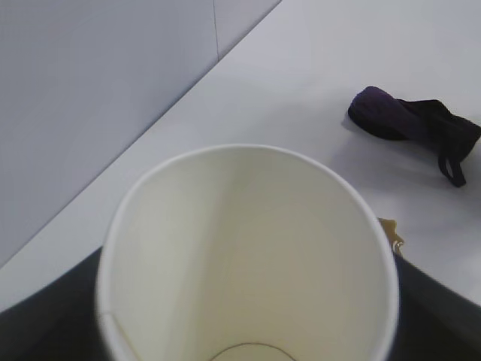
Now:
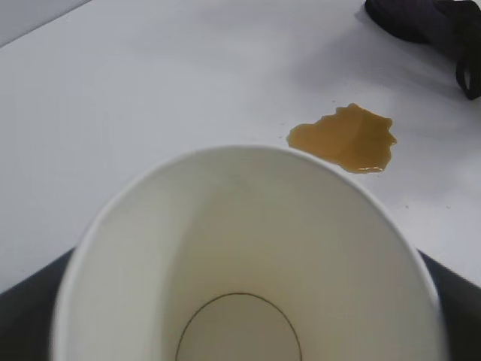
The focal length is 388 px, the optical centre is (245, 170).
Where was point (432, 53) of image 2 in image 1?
[415, 148]
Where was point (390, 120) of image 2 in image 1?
[394, 222]
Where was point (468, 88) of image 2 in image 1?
[452, 176]
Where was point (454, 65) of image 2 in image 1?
[436, 158]
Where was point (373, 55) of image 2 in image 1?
[365, 160]
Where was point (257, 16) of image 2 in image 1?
[259, 142]
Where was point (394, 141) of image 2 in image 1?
[401, 241]
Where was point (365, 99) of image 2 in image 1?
[368, 204]
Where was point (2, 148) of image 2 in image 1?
hidden
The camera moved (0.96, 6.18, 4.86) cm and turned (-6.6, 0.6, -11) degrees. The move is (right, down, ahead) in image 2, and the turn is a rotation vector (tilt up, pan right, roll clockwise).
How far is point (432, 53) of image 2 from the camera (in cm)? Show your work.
Same point in image 1: (415, 148)
Lens distortion: small
With the camera's turn undone = (415, 148) rotated by (6.6, -0.6, 11) degrees = (417, 136)
Disparity in y = 136 − 53 = 83 px
Pixels from centre = 136 − 170 = -34 px
Depth = (focal length × move down − pixels from centre × move ahead) ÷ disparity = (388 × 6.18 − (-34) × 4.86) ÷ 83 = (2397.84 − (-165.24)) ÷ 83 = 2563.08 ÷ 83 = 30.9 cm
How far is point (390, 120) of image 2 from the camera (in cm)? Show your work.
Same point in image 1: (394, 222)
Lens distortion: small
With the camera's turn undone = (394, 222) rotated by (6.6, -0.6, 11) degrees = (379, 204)
Disparity in y = 204 − 120 = 84 px
Pixels from centre = 204 − 170 = 34 px
Depth = (focal length × move down − pixels from centre × move ahead) ÷ disparity = (388 × 6.18 − 34 × 4.86) ÷ 84 = (2397.84 − 165.24) ÷ 84 = 2232.6 ÷ 84 = 26.6 cm
